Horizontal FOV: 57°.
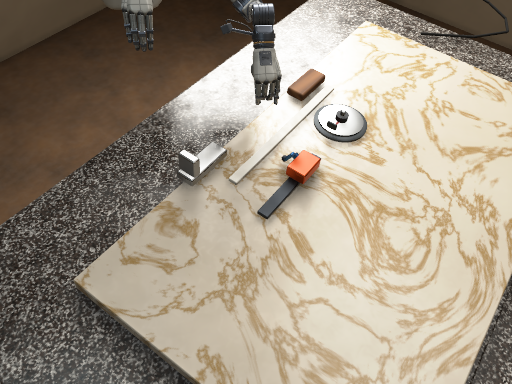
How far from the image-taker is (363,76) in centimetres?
167.5

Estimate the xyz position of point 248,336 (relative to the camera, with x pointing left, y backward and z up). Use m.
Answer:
(0.017, -1.051, -0.324)

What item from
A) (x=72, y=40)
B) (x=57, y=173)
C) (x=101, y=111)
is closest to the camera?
(x=57, y=173)

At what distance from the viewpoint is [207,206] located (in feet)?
4.16

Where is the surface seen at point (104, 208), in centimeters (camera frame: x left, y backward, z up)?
(41.7, -129.1, -4.5)

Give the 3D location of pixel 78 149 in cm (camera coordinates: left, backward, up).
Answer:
(93.2, -246.3, 22.3)

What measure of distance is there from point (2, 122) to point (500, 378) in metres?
2.56

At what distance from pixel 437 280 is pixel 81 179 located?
1005 mm

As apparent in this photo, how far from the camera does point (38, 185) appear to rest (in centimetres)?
229.8

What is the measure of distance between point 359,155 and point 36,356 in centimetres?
100.8

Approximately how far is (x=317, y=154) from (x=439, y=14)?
2.66m

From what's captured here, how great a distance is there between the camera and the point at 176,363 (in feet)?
3.29

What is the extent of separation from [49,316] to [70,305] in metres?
0.05

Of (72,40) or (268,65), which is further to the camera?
(72,40)

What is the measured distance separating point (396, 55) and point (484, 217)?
75.3cm

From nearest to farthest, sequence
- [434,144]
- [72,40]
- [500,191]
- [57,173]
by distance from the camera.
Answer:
1. [500,191]
2. [434,144]
3. [57,173]
4. [72,40]

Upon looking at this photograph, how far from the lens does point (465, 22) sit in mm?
3403

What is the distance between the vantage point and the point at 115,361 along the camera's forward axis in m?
1.04

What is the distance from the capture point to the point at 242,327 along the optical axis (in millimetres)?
1063

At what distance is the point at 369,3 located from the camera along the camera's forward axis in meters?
2.07

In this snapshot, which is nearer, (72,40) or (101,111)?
(101,111)

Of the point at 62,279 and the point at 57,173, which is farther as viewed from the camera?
the point at 57,173

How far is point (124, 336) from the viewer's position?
1.07 m
